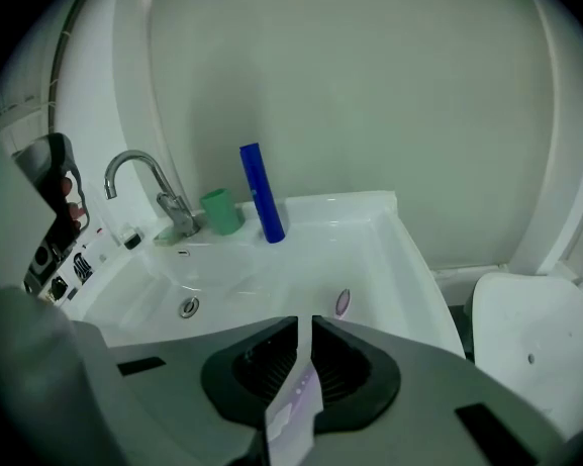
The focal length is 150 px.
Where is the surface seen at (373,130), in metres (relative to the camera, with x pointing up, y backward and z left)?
(0.259, -0.312, -0.199)

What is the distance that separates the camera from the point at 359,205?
0.286 m

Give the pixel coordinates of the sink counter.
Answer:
(410, 276)

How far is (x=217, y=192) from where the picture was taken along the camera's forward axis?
0.330 meters

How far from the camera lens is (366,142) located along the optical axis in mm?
332

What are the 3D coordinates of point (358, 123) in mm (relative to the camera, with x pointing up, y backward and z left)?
(275, -315, -160)

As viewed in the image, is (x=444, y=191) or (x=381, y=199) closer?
(x=381, y=199)

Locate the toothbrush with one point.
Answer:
(343, 303)

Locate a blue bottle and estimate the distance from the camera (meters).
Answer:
(261, 192), 0.246 meters

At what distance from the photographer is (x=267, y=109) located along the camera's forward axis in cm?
35.3

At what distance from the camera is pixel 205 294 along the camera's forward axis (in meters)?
0.368

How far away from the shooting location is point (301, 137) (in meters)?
0.374

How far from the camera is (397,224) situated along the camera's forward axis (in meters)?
0.229

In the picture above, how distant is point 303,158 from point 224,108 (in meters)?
0.289

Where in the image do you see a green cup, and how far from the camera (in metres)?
[222, 211], 0.314 metres

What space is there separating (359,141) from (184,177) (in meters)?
0.649

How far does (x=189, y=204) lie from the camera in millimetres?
622

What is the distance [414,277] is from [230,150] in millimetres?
555

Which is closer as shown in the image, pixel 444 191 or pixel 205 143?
pixel 444 191

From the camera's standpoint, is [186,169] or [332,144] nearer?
[332,144]

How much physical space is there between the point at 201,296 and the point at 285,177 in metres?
0.415
